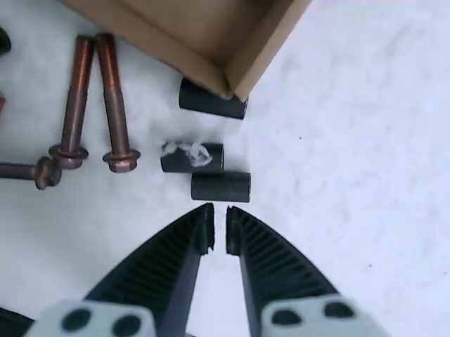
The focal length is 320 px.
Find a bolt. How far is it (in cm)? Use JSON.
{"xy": [121, 159], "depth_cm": 17.2}
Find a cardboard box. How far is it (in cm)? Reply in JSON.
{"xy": [221, 42], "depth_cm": 15.5}
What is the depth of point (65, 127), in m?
0.170
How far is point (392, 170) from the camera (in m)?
0.186
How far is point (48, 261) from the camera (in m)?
0.223
